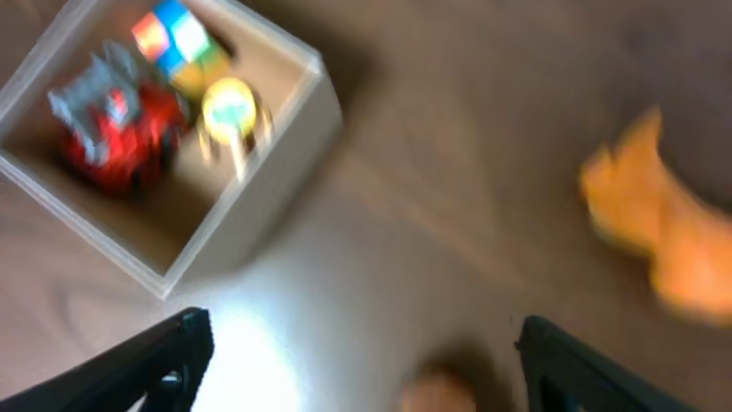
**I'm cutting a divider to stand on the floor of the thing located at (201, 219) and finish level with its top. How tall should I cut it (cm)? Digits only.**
10

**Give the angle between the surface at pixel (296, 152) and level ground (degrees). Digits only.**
89

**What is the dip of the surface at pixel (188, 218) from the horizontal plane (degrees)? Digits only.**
1

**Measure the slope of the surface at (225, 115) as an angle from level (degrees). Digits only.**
6

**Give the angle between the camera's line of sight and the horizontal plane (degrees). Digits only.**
82

